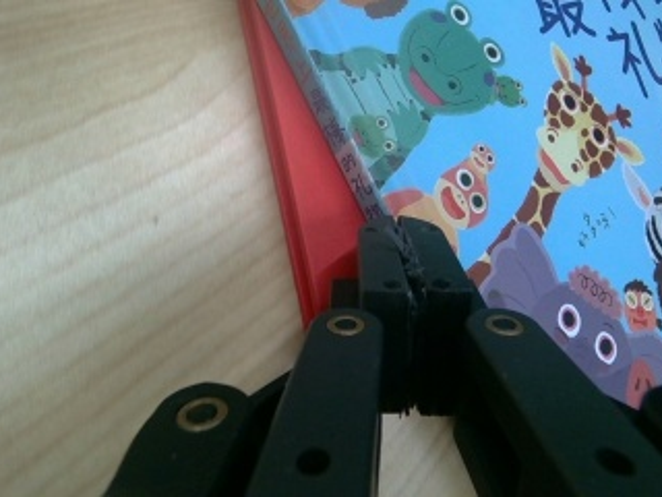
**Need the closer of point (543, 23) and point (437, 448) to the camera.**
Point (437, 448) is the nearer one.

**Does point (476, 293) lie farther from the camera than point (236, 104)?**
No

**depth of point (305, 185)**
Approximately 0.110 meters.

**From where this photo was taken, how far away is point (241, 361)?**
The depth is 0.106 meters.

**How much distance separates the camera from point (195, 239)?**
0.107 meters or so.

